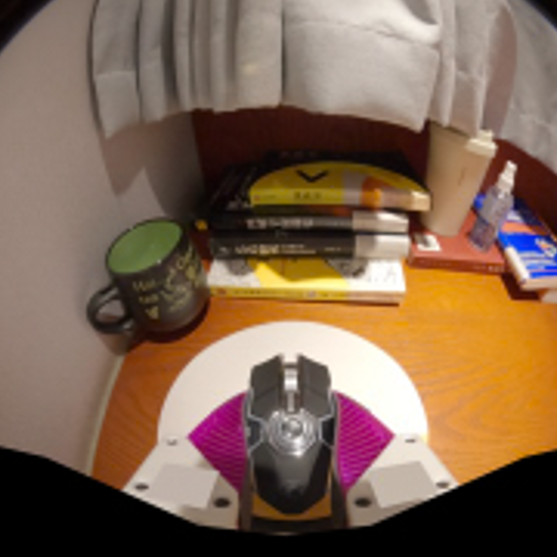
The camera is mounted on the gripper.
Prompt: how much behind point column 88, row 345 is point column 249, row 143
I need it in millimetres.
Response: 181

Prompt: Tell me how far it is between point column 227, row 125 and point column 431, row 406. I need it in millimetres.
Response: 447

Prompt: What's the z-distance of point column 215, row 428 from the camera? I need it in millimetres.
Response: 103

